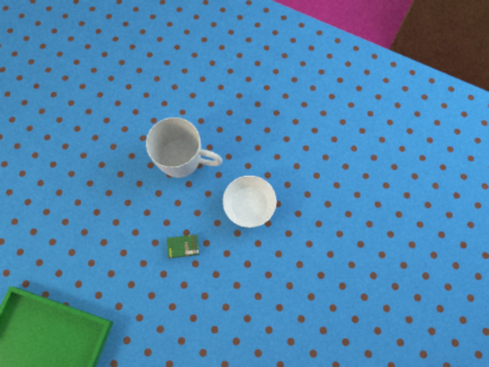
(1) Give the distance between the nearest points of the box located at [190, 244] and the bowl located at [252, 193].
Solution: 6.3cm.
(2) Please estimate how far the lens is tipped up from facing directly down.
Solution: 17°.
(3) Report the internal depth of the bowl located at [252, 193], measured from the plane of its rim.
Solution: 2.4cm.
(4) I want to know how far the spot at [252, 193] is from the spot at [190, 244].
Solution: 14.2cm.
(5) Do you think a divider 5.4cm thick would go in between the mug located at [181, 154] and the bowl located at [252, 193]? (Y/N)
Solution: N.
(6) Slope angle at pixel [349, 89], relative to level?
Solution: 0°.
